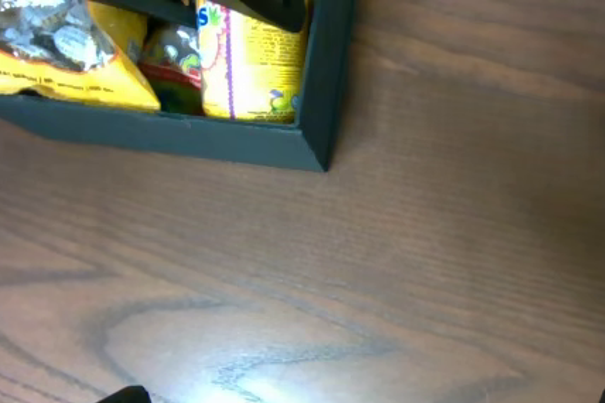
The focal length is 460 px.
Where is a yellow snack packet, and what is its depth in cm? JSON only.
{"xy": [252, 54], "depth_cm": 22.6}
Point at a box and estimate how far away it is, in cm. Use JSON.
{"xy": [286, 146], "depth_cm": 25.4}
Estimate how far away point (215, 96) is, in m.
0.24
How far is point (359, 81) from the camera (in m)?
0.31
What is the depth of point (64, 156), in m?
0.32
